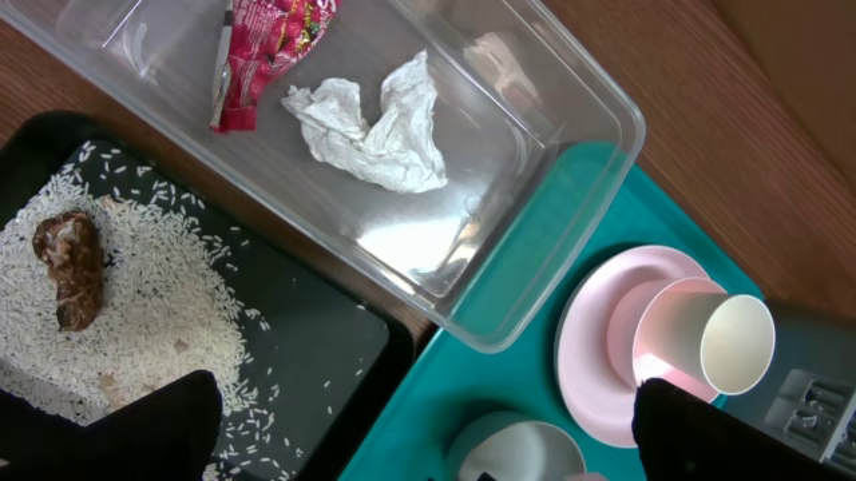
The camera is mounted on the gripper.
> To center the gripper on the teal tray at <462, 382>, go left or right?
To bring the tool in line with the teal tray at <462, 382>, nudge it right.
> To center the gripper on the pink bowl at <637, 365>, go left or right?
To bring the tool in line with the pink bowl at <637, 365>, nudge it right.
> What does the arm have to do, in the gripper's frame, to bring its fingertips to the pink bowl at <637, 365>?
Measured from the fingertips in the gripper frame, the pink bowl at <637, 365> lies 17.4 centimetres to the right, 18.0 centimetres down and 20.9 centimetres forward.
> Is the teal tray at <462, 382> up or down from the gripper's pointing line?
To aim directly at the teal tray at <462, 382>, the end effector must shift, in its own frame, down.
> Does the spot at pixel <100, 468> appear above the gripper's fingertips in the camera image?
No.
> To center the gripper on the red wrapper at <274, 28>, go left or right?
To bring the tool in line with the red wrapper at <274, 28>, nudge it left.
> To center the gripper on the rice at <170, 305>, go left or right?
To bring the tool in line with the rice at <170, 305>, nudge it left.
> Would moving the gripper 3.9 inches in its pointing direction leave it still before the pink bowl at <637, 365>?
yes
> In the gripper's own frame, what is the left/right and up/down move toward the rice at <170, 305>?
The in-plane displacement from the gripper axis to the rice at <170, 305> amounts to 17.5 centimetres to the left and 9.5 centimetres down.
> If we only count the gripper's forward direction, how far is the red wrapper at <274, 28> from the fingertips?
Along the gripper's pointing direction, the red wrapper at <274, 28> lies ahead of the fingertips by 23.7 centimetres.
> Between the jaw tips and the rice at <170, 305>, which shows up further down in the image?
The jaw tips are further down in the image.
